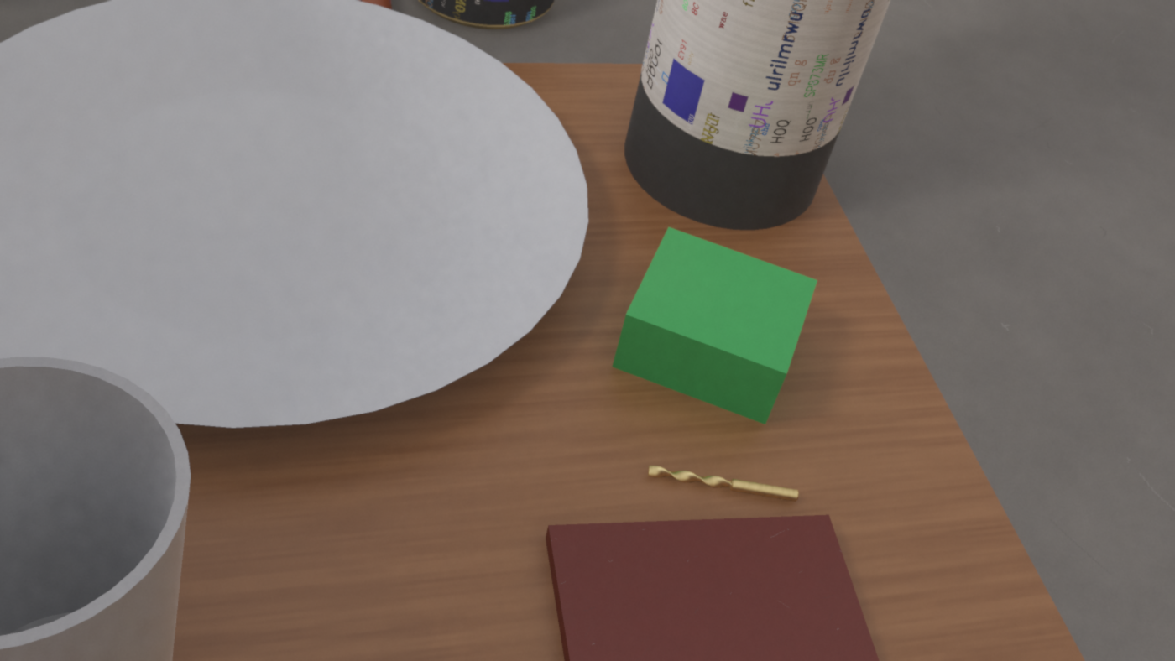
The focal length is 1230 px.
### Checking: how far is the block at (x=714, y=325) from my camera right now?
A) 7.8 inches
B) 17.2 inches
B

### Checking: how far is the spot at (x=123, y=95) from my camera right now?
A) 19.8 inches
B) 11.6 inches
A

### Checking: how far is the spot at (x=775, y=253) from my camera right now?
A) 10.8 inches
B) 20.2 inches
B

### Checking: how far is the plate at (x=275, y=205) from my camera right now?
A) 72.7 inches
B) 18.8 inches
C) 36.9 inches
B

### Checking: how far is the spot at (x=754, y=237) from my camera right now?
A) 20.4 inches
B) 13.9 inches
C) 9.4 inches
A

